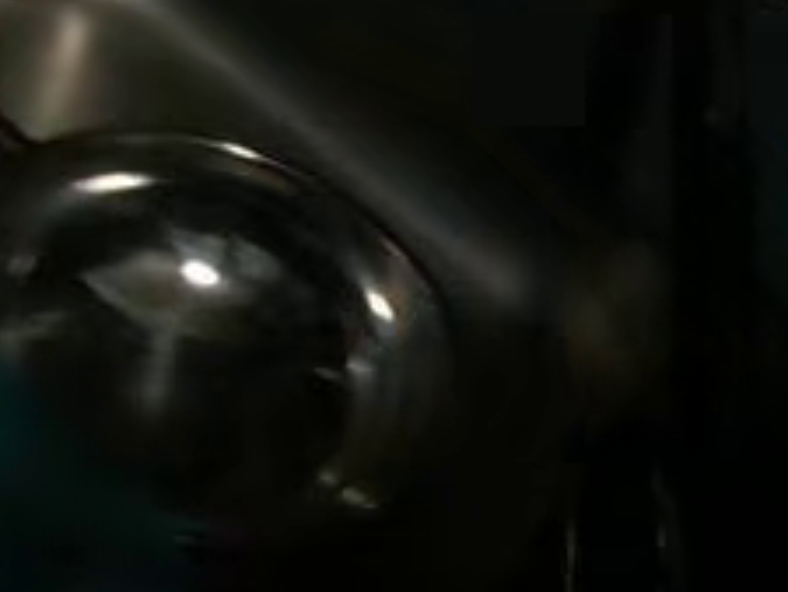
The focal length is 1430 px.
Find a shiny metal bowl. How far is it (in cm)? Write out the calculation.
Position in the image: (183, 313)
Edge pixels: (11, 162), (412, 473)
Span in pixels = sqrt((412 - 11)^2 + (473 - 162)^2) = 507 px
Actual span ≈ 16.1 cm
Distance = focal length * actual span / span in pixels = 1430 * 16.1 / 507 = 45.4 cm
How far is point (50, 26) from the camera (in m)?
0.555
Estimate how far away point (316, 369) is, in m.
0.470
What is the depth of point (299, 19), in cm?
57.1
